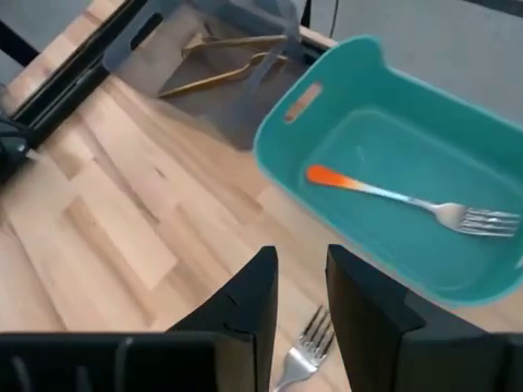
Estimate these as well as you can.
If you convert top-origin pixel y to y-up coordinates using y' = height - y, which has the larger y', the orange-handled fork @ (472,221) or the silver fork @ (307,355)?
the orange-handled fork
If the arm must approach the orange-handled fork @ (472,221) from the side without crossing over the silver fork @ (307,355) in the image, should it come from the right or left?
right
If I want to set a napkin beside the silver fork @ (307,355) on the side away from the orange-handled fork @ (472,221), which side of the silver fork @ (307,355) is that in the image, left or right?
left
